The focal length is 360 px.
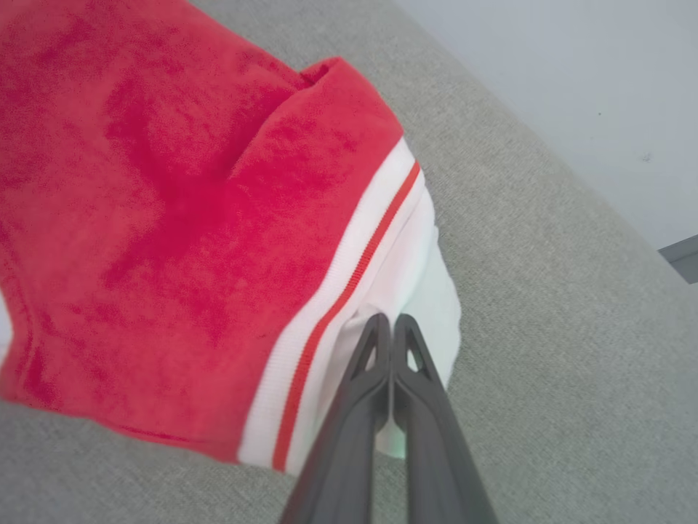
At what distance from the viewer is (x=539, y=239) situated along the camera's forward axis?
216 mm

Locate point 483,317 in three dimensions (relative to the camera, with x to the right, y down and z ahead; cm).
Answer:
(7.3, 3.1, 18.9)

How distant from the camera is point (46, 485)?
5.61 inches

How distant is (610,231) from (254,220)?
236 mm

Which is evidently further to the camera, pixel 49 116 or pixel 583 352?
pixel 583 352

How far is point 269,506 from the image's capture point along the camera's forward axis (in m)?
0.15

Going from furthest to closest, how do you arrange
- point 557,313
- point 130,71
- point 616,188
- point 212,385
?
1. point 616,188
2. point 557,313
3. point 130,71
4. point 212,385

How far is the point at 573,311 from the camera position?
0.669 feet

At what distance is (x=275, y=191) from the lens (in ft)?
0.51

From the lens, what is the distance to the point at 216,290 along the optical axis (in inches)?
5.76

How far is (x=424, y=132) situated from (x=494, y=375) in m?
0.15

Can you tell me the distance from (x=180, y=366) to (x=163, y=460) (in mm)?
44

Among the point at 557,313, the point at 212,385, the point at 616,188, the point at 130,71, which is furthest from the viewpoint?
the point at 616,188

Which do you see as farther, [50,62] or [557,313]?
[557,313]

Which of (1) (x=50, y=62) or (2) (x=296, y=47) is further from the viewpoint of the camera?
(2) (x=296, y=47)

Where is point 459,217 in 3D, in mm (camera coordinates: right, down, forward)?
(65, -25, 205)

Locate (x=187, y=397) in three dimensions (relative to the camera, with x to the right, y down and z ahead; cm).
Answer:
(-5.8, 4.9, 13.6)

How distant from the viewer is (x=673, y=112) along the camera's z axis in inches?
11.25

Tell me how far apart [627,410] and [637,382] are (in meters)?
0.02

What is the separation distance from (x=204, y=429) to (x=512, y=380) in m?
0.15

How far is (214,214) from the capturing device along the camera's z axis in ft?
0.51

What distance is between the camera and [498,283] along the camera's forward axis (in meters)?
0.20

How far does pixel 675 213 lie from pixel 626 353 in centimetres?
25.4
